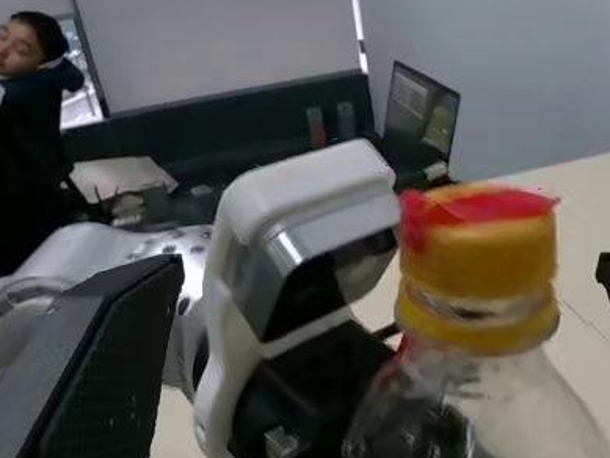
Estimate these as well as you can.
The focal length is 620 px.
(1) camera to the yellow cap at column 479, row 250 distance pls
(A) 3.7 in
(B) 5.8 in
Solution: (A) 3.7 in
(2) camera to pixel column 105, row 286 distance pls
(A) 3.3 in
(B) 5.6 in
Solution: (A) 3.3 in
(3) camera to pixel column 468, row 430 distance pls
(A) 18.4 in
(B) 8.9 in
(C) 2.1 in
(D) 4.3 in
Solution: (D) 4.3 in
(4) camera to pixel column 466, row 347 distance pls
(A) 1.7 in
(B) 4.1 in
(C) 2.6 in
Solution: (B) 4.1 in
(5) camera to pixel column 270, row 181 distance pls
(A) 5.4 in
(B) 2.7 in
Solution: (A) 5.4 in
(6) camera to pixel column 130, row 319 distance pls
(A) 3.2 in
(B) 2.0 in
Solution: (A) 3.2 in
